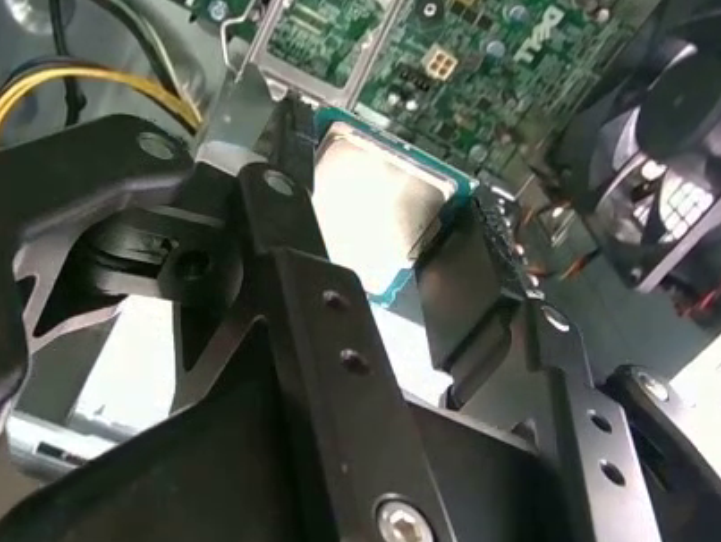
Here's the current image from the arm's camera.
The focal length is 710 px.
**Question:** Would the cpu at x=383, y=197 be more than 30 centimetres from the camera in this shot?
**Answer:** No.

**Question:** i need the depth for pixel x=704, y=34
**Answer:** 23.2 centimetres.

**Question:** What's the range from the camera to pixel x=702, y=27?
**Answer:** 23.5 centimetres.

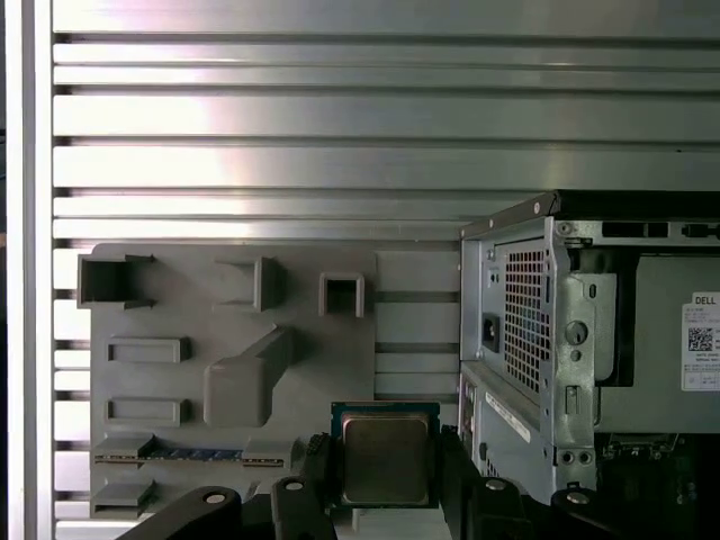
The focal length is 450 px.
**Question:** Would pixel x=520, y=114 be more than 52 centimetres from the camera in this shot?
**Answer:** No.

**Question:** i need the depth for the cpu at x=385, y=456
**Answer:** 14.8 centimetres.

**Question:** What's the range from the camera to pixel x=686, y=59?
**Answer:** 34.3 centimetres.

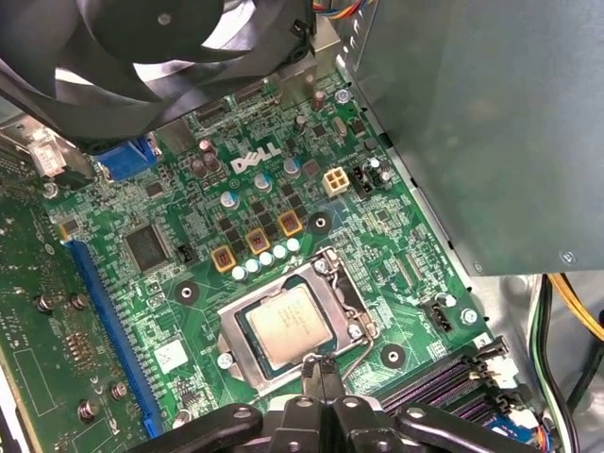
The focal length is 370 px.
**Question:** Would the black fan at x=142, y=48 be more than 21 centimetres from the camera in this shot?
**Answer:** No.

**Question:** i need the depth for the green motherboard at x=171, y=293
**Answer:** 18.7 centimetres.

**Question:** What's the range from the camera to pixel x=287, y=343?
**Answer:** 17.9 centimetres.

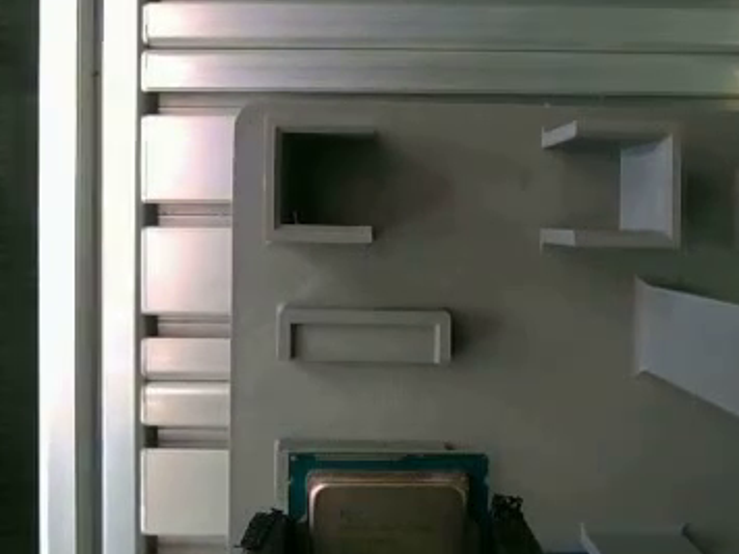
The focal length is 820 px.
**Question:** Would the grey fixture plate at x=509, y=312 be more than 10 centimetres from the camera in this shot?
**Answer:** Yes.

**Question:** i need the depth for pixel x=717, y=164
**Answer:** 29.0 centimetres.

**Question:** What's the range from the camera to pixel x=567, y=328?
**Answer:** 29.2 centimetres.

